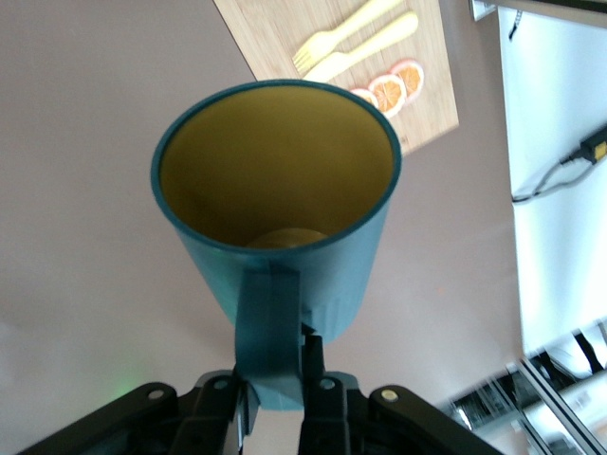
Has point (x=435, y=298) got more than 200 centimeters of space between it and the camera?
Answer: no
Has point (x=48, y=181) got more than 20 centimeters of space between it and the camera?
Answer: yes
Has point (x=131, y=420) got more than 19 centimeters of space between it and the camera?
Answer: no
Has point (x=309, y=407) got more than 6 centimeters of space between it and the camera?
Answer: yes
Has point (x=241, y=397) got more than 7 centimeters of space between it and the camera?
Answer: yes
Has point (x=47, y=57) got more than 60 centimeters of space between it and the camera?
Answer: no
